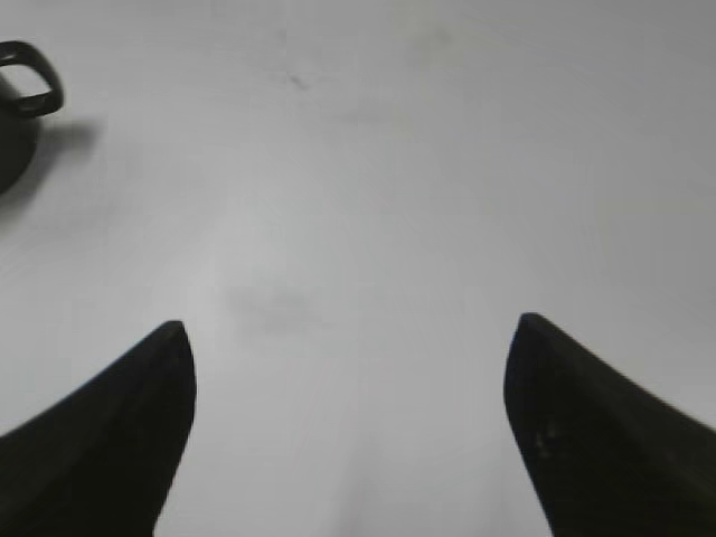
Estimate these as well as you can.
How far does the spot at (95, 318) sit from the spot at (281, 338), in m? Straight line: 0.107 m.
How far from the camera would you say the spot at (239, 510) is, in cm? The camera is 29.8 cm from the spot at (239, 510).
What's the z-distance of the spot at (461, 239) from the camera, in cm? Maybe 34.9 cm.
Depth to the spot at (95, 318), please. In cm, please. It's about 31.9 cm away.
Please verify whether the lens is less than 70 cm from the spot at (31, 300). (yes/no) yes
